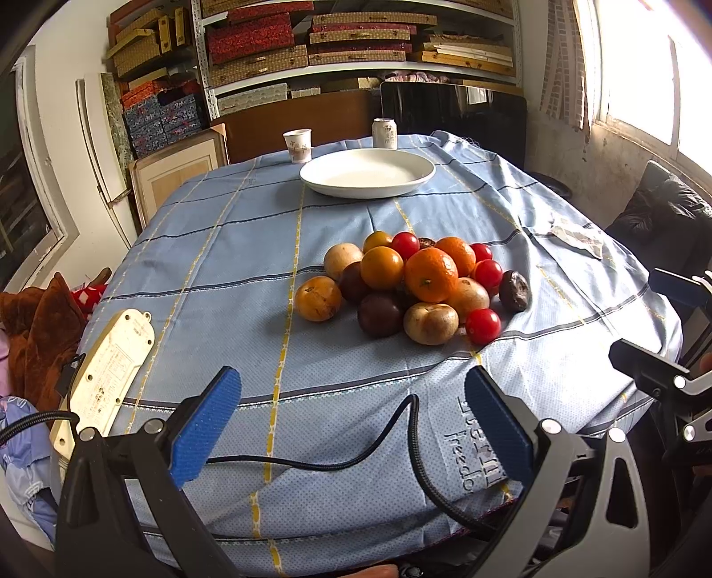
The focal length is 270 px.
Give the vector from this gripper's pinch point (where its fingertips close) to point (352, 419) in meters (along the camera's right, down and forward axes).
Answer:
(0.001, 0.049, 0.037)

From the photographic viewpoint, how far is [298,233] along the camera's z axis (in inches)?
14.98

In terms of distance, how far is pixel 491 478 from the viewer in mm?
115

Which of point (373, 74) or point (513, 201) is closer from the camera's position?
point (513, 201)

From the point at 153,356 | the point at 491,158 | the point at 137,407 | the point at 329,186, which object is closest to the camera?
the point at 137,407

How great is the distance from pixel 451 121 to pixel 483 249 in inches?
55.15

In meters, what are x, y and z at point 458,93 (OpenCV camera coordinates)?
(0.594, -1.122, 1.147)

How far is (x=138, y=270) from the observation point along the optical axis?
354mm

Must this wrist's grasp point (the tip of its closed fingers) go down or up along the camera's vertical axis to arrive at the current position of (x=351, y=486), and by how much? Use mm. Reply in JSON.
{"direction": "down", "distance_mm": 76}

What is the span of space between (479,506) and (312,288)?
216 millimetres

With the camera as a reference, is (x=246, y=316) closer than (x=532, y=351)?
No

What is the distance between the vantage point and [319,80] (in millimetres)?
1206

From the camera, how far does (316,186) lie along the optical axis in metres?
0.427

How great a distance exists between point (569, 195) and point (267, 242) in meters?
1.647

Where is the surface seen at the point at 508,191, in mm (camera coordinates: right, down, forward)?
(303, -196, 443)

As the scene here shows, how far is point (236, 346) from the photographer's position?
24.1cm

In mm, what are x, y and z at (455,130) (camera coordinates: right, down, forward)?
(588, -934, 1287)

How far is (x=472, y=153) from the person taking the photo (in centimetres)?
62.5

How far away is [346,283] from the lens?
0.837ft

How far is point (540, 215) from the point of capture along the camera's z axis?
0.377m

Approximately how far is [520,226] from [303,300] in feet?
1.045

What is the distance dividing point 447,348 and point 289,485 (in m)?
0.156

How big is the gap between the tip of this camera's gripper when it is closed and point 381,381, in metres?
0.071

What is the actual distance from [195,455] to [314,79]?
1.706m

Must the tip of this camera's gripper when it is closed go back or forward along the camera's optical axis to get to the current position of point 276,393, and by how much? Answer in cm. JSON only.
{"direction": "forward", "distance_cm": 6.2}

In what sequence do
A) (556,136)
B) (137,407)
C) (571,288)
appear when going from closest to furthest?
(137,407), (571,288), (556,136)

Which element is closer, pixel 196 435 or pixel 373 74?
pixel 196 435
